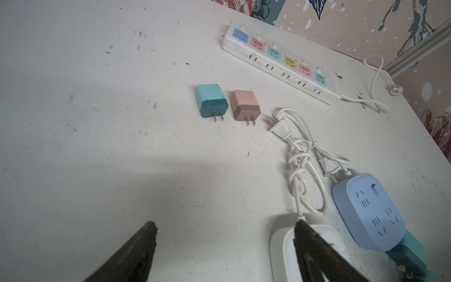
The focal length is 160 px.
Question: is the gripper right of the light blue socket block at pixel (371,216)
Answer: No.

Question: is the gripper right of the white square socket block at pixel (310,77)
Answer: No.

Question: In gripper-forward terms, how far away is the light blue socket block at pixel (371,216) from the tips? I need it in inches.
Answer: About 3.9 inches.

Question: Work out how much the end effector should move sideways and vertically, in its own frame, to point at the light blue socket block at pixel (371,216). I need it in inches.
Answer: Right 8.8 inches and down 4.7 inches.

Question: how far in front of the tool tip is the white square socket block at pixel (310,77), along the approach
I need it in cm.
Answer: About 32.0 centimetres.

